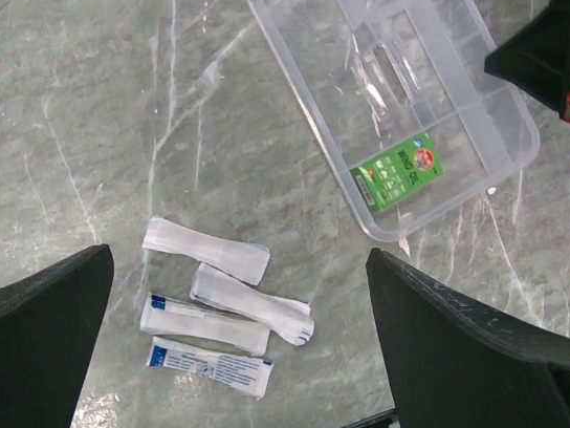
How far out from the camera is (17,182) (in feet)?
0.895

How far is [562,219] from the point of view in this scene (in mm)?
384

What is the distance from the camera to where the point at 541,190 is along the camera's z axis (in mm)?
380

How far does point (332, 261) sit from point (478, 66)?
200 mm

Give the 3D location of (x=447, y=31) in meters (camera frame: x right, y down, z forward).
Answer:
(0.129, -0.145, 0.364)

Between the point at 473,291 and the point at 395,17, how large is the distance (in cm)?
22.0

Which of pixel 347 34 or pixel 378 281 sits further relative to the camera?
pixel 347 34

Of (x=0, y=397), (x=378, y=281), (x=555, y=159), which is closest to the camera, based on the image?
(x=0, y=397)

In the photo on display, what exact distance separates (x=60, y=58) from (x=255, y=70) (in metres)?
0.130

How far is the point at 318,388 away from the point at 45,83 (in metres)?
0.275

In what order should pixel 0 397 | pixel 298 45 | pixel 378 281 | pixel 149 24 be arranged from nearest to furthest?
pixel 0 397 → pixel 378 281 → pixel 149 24 → pixel 298 45

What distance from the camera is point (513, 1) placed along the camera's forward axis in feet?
1.259

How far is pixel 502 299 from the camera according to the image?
0.365 metres

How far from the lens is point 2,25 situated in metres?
0.274

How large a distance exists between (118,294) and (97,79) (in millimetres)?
142

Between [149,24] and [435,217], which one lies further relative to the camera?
[435,217]

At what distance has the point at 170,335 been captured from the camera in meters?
0.293

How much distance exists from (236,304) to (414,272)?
0.614 feet

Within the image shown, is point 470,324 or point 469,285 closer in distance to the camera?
point 470,324

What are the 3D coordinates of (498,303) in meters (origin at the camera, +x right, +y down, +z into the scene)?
(0.165, 0.070, 0.364)

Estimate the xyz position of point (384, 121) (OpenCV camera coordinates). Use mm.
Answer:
(74, -70, 345)

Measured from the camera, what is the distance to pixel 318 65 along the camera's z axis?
33.2 centimetres

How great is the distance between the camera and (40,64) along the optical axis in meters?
0.279
